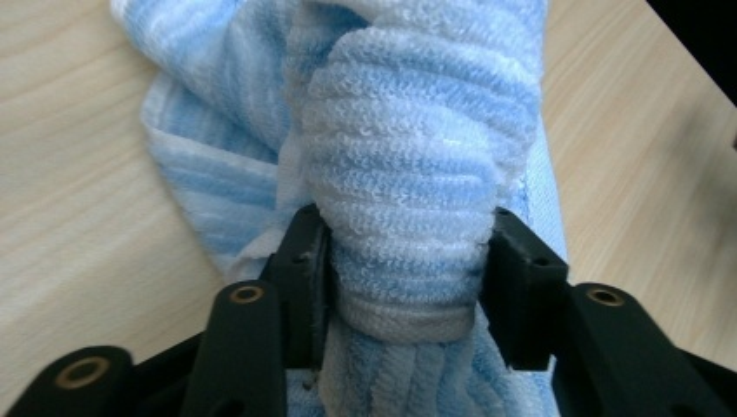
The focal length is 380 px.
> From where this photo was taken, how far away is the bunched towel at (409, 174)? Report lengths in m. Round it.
0.07 m
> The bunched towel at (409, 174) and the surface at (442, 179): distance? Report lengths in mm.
7 mm
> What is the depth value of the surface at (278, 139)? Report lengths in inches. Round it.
5 in
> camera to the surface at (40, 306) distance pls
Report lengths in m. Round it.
0.11 m
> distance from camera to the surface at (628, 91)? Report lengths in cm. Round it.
25 cm
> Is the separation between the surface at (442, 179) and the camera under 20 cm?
yes
